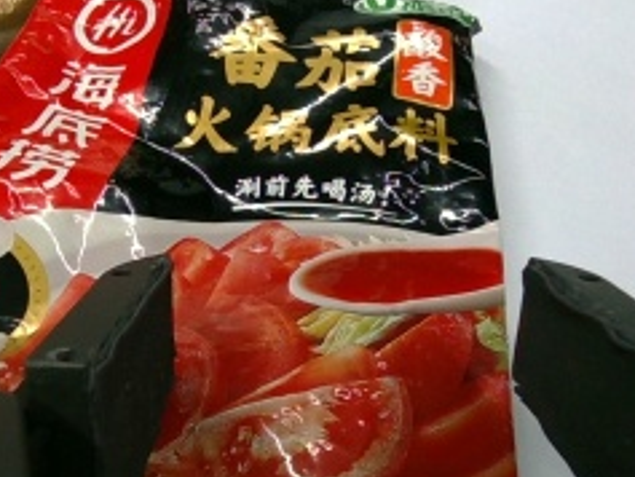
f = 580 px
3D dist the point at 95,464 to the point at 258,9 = 15.0 centimeters
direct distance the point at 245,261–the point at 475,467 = 6.5 centimeters
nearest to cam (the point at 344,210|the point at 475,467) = the point at 475,467
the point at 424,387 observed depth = 10.9 centimeters
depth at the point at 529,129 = 20.8 centimeters
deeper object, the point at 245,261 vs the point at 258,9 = the point at 258,9
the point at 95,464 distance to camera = 6.2 centimeters
